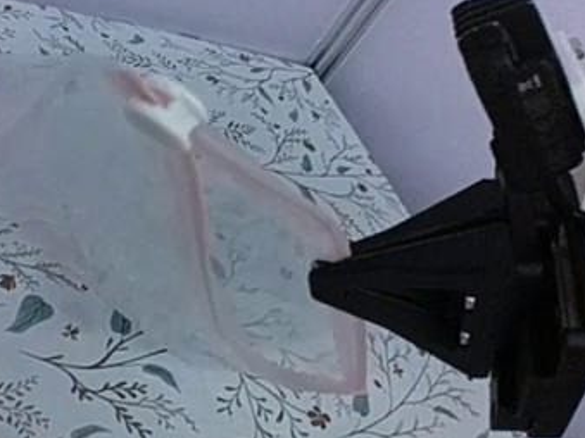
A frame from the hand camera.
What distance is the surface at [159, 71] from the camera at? approximately 56.7cm
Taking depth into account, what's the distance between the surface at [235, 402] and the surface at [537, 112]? approximately 28.6cm
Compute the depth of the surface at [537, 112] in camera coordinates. approximately 14.5cm
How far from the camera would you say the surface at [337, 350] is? approximately 26.4cm
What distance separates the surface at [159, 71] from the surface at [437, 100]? approximately 34.6cm
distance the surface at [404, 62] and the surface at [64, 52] approximately 43.6cm
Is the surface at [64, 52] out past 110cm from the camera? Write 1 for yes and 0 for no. 0
